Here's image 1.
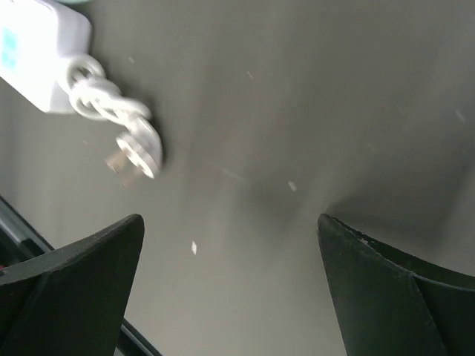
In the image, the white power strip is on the left.
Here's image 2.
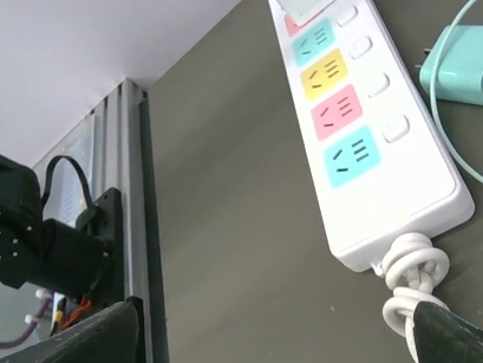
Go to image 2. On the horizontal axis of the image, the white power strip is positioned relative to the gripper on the right.
